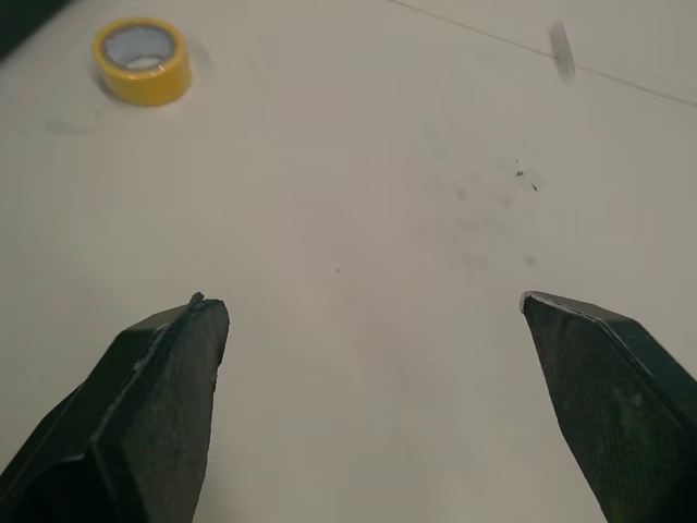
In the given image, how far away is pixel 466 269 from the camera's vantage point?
0.673 ft

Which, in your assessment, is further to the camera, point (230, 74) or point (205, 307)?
point (230, 74)

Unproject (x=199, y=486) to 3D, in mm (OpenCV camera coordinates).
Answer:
(-26, 40, 74)

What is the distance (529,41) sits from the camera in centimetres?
29.5

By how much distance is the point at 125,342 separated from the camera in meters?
0.07

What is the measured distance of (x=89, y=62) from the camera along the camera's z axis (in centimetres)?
23.3

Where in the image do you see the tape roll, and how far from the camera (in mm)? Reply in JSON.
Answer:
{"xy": [142, 59], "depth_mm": 239}

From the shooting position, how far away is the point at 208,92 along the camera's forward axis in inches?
9.24

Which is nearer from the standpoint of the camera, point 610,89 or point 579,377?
point 579,377

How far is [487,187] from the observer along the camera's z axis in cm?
23.1

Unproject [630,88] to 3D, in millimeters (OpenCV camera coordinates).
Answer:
(191, -116, 286)

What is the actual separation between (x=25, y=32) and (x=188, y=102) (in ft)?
0.32

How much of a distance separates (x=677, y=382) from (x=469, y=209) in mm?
170

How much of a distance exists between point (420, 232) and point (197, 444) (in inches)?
6.22

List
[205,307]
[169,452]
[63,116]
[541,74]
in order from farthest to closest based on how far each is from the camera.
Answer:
[541,74] > [63,116] > [205,307] > [169,452]

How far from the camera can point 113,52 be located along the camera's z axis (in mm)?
227

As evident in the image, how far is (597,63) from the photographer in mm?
294

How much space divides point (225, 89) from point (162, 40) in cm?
4.5
